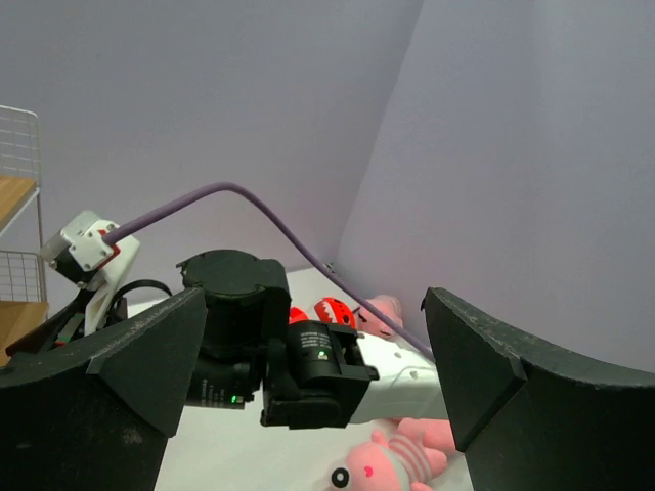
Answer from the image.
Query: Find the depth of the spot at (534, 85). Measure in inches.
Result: About 31.0 in
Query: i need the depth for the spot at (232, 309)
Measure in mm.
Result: About 246 mm
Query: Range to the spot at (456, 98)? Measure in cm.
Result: About 91.0 cm
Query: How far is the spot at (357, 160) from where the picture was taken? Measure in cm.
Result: About 109.1 cm
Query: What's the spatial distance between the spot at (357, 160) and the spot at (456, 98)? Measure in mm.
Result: About 299 mm
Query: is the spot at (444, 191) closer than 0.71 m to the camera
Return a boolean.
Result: False
